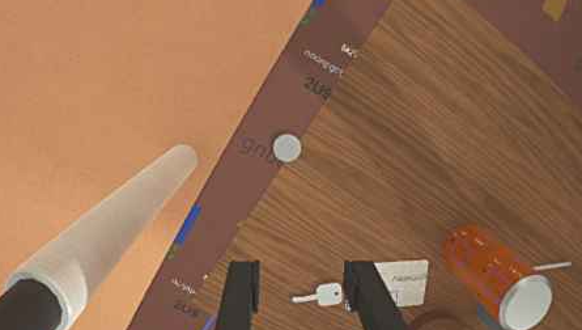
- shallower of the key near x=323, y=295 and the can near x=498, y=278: the can
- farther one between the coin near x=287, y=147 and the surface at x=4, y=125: the surface at x=4, y=125
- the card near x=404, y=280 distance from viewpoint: 428 millimeters
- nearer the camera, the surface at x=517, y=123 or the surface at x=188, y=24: the surface at x=517, y=123
